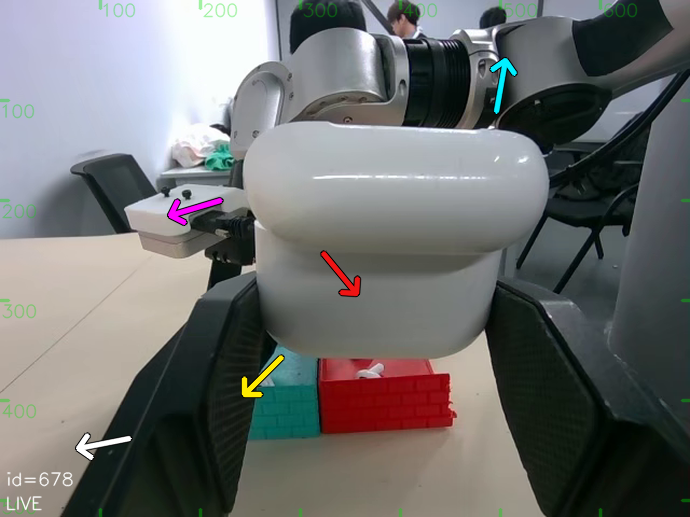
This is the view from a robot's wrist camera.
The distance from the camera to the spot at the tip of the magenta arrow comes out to 215mm.
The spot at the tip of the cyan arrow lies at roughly 252mm from the camera.
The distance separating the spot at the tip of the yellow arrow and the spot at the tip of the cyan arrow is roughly 254mm.
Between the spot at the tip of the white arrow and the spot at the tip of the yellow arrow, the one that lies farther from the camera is the spot at the tip of the white arrow.
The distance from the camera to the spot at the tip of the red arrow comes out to 85mm.
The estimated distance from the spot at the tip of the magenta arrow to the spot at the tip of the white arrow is 174mm.
